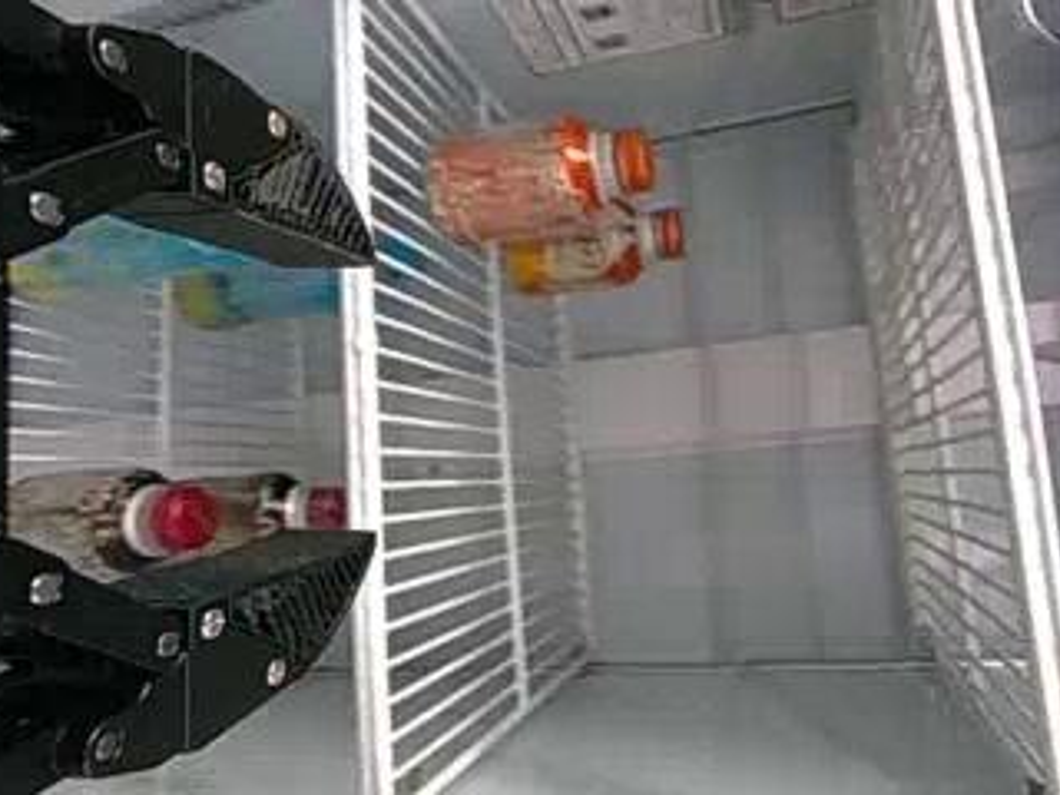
(1) Please work out how wide the bottle seen at (x=525, y=183) is. (Unit: cm) Just the number.
Solution: 6
(2) Give me the depth of the bottle seen at (x=525, y=183). (Unit: cm) Just the number.
Solution: 41
(3) What is the true length of the bottle seen at (x=525, y=183), not its size in pixels? (Unit: cm) Just the number.
Solution: 13
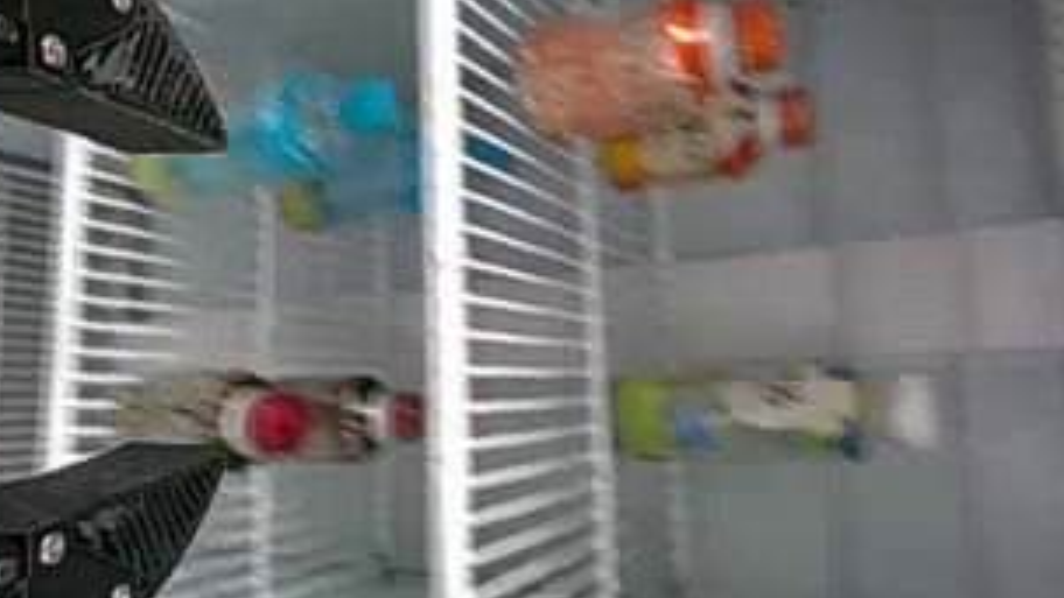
(4) Give me the depth of the bottle seen at (x=621, y=75). (Unit: cm) Just the number.
Solution: 38
